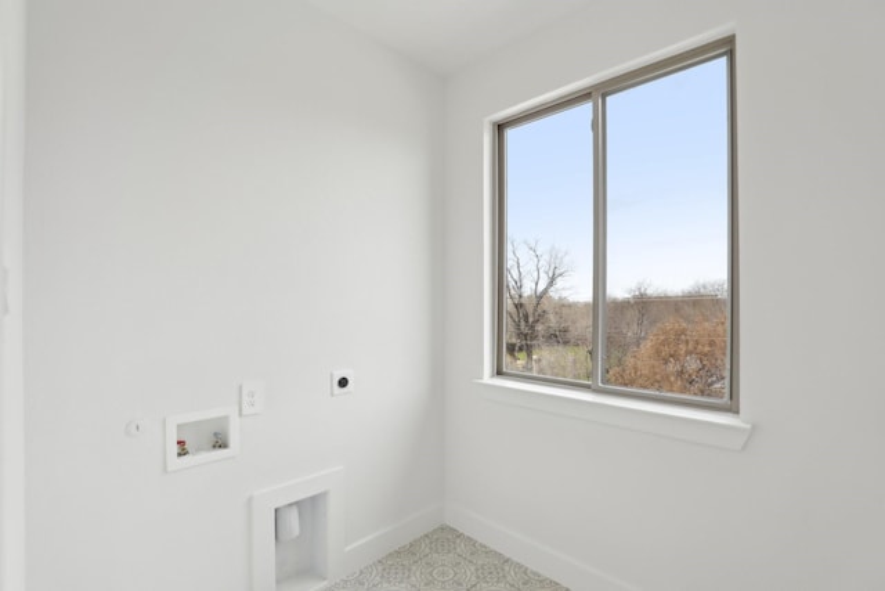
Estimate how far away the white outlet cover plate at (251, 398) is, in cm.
173.1
